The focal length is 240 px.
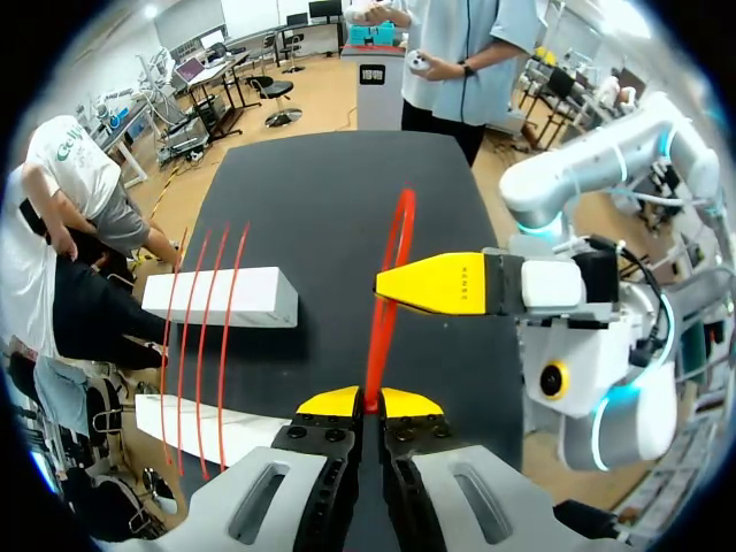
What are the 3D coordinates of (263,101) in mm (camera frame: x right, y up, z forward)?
(-1275, 2130, 2032)

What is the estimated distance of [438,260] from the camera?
10.3cm

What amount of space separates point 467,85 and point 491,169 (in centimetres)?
136.1

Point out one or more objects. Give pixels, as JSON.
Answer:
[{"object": "red tape", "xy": [391, 265]}]

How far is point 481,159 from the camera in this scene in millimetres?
1656

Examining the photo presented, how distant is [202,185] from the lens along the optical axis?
5.037 feet

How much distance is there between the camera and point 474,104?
21.43 inches

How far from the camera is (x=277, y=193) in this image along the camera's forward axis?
19.53 inches

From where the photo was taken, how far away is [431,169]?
0.535 metres

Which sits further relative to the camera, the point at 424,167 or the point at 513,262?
the point at 424,167

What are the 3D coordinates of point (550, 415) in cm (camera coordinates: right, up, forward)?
(78.8, -58.6, 75.3)

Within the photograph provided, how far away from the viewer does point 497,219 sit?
1442 mm

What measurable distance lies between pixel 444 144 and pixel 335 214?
38.7cm

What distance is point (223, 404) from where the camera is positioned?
33.3 centimetres

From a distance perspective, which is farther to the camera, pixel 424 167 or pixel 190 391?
pixel 424 167

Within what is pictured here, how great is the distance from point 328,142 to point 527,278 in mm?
635

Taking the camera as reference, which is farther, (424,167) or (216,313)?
(424,167)

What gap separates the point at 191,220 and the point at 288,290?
1.693 metres
